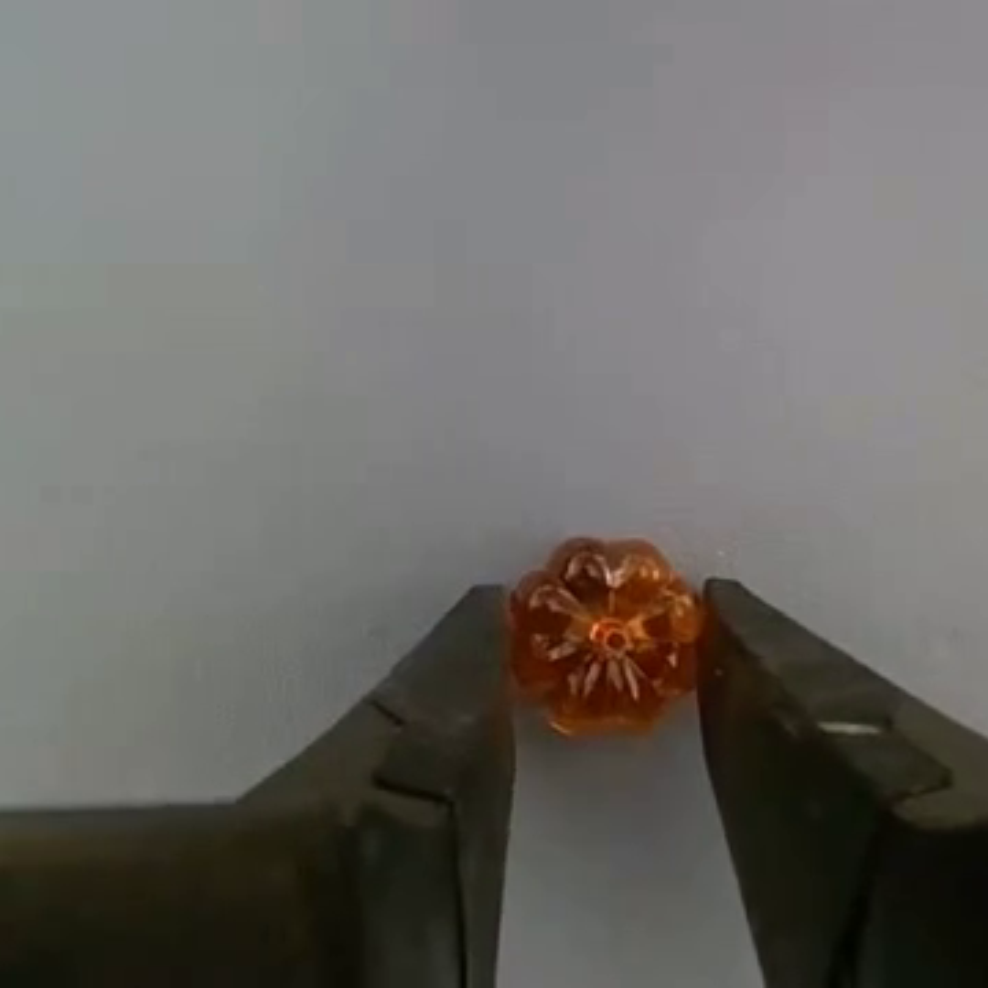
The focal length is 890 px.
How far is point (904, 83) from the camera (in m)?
0.118
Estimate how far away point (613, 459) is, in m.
0.113
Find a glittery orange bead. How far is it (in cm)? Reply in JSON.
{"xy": [605, 613], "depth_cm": 10.2}
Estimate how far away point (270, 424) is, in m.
0.112
